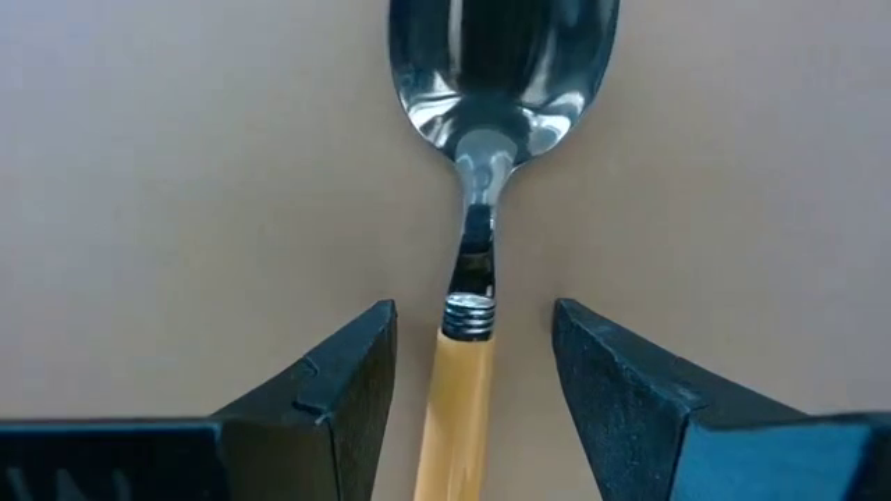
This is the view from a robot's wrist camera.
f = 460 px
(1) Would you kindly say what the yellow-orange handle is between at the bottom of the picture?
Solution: The two dark gripper fingers.
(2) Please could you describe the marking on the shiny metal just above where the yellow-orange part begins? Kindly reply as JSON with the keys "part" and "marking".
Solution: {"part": "metal collar", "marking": "ring-shaped grooves"}
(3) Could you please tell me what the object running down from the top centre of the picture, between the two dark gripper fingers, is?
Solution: It is a metal spoon with a yellow-orange handle.
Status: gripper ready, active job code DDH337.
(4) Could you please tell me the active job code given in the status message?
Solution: DDH337
